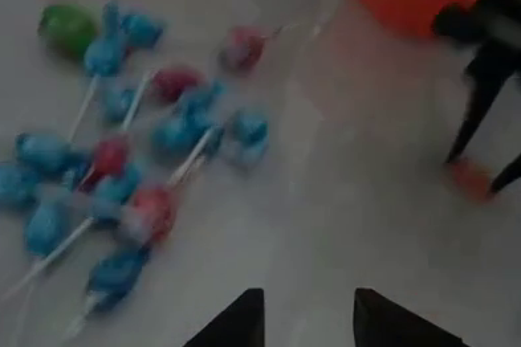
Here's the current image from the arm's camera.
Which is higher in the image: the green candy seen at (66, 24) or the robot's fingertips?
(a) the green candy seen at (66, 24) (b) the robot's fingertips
(a) the green candy seen at (66, 24)
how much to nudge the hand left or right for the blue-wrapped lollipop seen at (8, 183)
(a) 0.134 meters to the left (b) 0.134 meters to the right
(a) 0.134 meters to the left
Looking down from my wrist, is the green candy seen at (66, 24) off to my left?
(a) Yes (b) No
(a) Yes
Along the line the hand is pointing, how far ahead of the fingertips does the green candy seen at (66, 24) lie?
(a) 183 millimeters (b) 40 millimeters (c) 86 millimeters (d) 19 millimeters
(a) 183 millimeters
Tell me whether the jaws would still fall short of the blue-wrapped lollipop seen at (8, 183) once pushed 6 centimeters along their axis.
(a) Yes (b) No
(a) Yes
